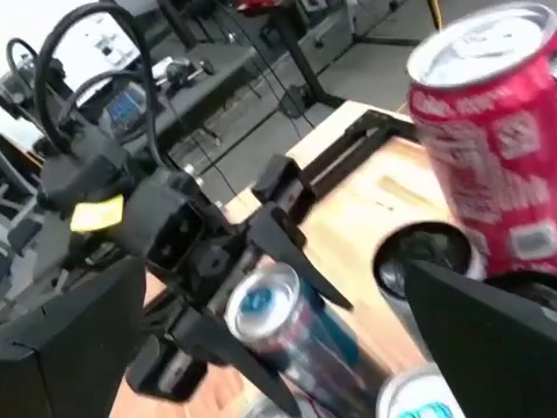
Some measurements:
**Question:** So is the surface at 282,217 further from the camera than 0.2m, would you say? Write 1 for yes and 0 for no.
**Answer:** 1

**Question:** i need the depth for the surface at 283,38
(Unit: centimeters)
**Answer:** 255.6

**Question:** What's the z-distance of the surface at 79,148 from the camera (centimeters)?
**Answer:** 25.8

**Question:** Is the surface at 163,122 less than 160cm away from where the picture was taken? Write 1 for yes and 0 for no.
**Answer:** 1

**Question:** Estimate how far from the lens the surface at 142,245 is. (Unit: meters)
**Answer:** 0.218

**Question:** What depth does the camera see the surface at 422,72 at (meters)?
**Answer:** 0.171

